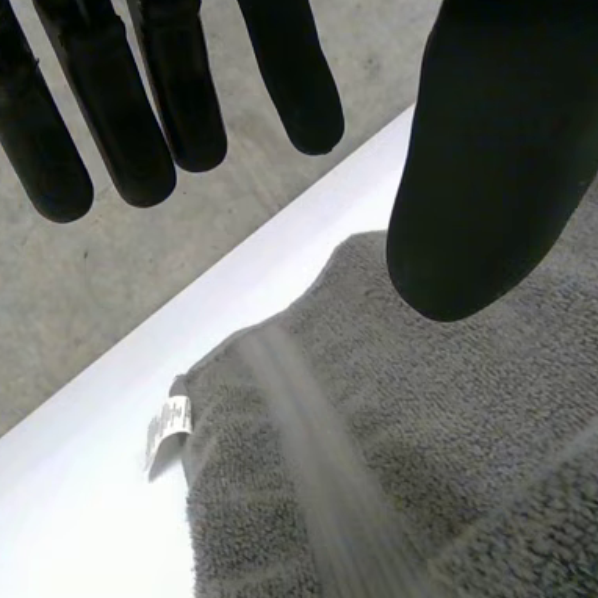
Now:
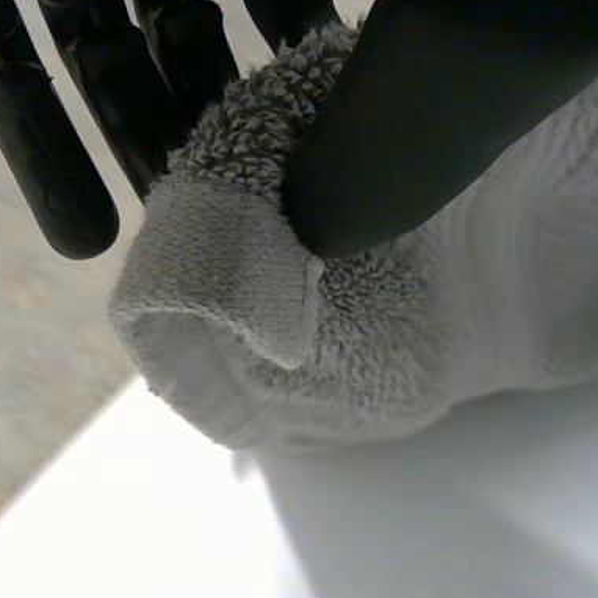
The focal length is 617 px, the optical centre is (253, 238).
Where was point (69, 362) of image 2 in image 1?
[17, 351]
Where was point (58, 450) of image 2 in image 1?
out of view
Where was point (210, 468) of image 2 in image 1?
[122, 470]
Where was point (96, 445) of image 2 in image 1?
[31, 436]
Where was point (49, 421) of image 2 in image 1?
out of view
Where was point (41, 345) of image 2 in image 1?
out of view
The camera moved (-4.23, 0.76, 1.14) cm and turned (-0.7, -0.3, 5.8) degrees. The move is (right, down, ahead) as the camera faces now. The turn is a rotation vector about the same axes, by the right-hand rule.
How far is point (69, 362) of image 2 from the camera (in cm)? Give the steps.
Same point in image 1: (17, 351)
Lens distortion: small
Corrected for the turn = (17, 351) rotated by (0.7, 0.3, -5.8) degrees = (33, 366)
Shift in x = 33 - 69 = -36 px
Pixels from centre = 33 - 253 = -220 px
Depth = (focal length · move right - pixels from centre · move ahead) / shift = (617 · (-4.23) - (-220) · 1.14) / (-36) = (-2609.91 - (-250.8)) / (-36) = -2359.11 / (-36) = 65.5 cm
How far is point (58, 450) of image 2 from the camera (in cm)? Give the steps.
Same point in image 1: out of view, so can't triangulate
Estimated depth ≈ 65.3 cm
